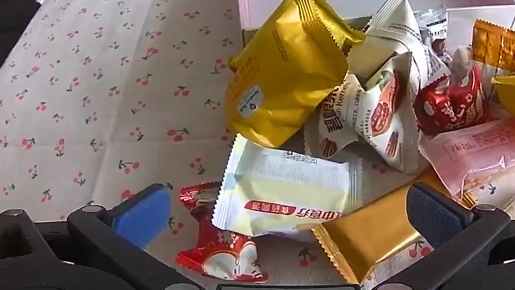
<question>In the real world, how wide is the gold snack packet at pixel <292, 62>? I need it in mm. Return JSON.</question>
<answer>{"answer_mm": 56}</answer>
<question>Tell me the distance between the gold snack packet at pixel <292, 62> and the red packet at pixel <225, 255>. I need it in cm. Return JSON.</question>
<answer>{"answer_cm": 11.1}</answer>
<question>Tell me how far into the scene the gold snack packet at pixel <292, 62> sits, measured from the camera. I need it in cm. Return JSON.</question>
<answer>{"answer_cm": 19.4}</answer>
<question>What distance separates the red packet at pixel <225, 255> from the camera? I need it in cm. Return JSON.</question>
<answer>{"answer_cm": 18.0}</answer>
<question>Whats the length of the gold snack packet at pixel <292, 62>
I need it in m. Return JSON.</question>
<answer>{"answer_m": 0.085}</answer>
